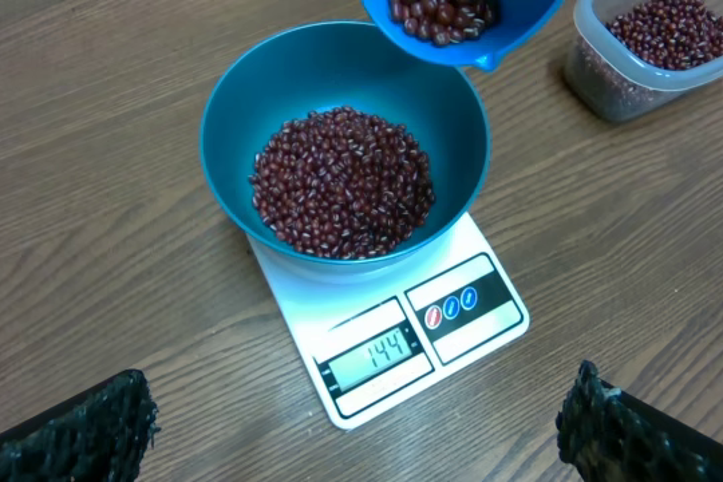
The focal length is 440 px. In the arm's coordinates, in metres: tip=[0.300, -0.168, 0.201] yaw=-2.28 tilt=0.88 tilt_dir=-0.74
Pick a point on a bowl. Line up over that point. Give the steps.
Bowl: at (330, 64)
Spot straight below the gripper: (349, 423)
Offset right in the image ≈ -0.020 m
Offset up in the image ≈ 0.228 m
Image right, in the arm's axes = (cos(yaw), sin(yaw)) = (cos(-2.28), sin(-2.28)) = (-0.651, -0.759)
Image up, in the arm's axes = (-sin(yaw), cos(yaw)) = (0.759, -0.651)
Move = offset right × image right + offset up × image up = -0.020 × (-0.651, -0.759) + 0.228 × (0.759, -0.651) = (0.186, -0.133) m
Target = tip + move = (0.300, -0.168) + (0.186, -0.133) = (0.486, -0.301) m
Distance to move = √(0.186² + (-0.133)²) = 0.229 m
Lined up before the move (within 0.02 m)? 0.229 ≥ 0.02, so no
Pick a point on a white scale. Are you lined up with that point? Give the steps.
White scale: at (395, 323)
Spot straight below the gripper: (349, 423)
Offset right in the image ≈ 0.030 m
Offset up in the image ≈ 0.062 m
Image right, in the arm's axes = (cos(yaw), sin(yaw)) = (cos(-2.28), sin(-2.28)) = (-0.651, -0.759)
Image up, in the arm's axes = (-sin(yaw), cos(yaw)) = (0.759, -0.651)
Move = offset right × image right + offset up × image up = 0.030 × (-0.651, -0.759) + 0.062 × (0.759, -0.651) = (0.028, -0.063) m
Target = tip + move = (0.300, -0.168) + (0.028, -0.063) = (0.328, -0.231) m
Distance to move = √(0.028² + (-0.063)²) = 0.069 m
Lined up (within 0.02 m)? 0.069 ≥ 0.02, so no
